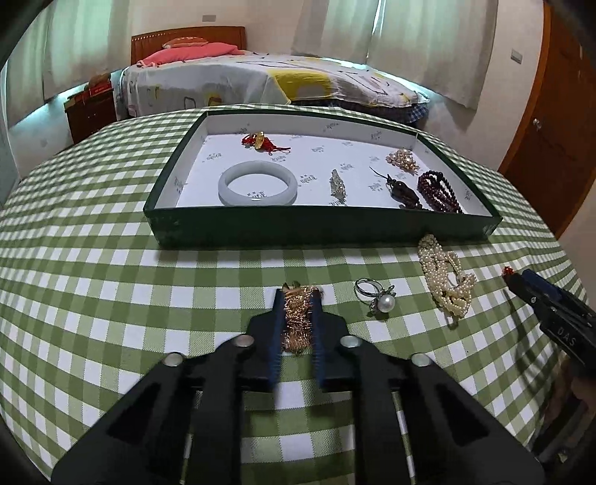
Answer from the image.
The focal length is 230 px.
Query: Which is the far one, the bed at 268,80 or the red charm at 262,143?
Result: the bed
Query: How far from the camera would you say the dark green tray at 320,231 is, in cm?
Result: approximately 15.2 centimeters
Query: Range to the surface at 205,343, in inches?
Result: approximately 4.2 inches
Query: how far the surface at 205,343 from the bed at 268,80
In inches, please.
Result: approximately 20.9 inches
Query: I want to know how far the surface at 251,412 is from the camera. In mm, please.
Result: approximately 85 millimeters
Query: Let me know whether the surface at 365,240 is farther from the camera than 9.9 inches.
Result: no
